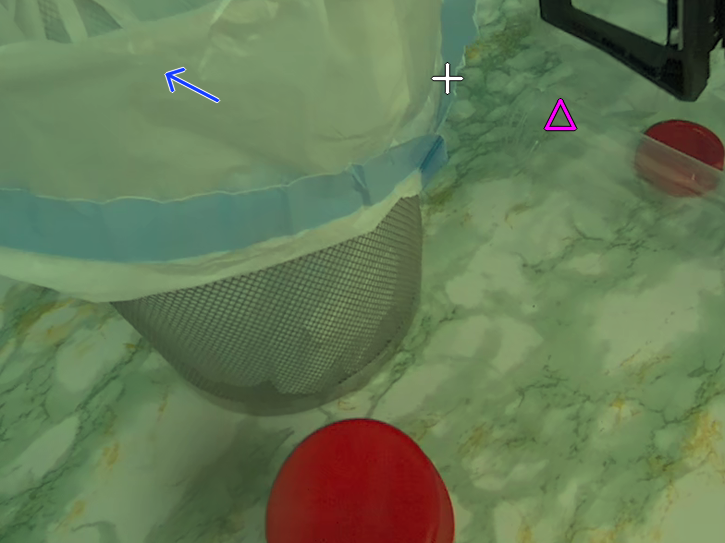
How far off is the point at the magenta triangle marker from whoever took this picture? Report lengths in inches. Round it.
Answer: Around 20 inches.
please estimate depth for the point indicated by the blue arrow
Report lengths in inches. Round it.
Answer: Around 7 inches.
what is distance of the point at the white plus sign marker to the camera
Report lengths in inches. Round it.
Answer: Around 10 inches.
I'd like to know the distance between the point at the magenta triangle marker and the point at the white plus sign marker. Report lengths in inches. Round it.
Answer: Around 11 inches.
